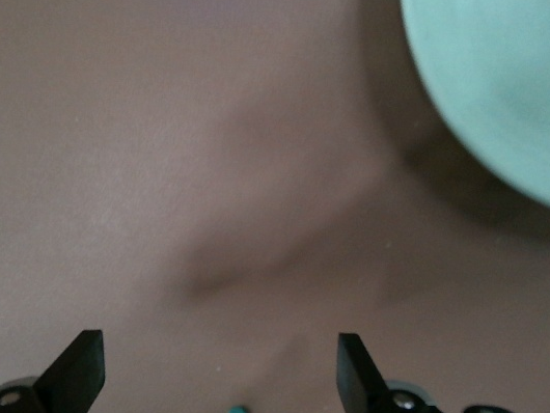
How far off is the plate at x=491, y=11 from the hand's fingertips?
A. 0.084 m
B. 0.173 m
B
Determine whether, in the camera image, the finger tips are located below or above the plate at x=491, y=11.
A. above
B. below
B
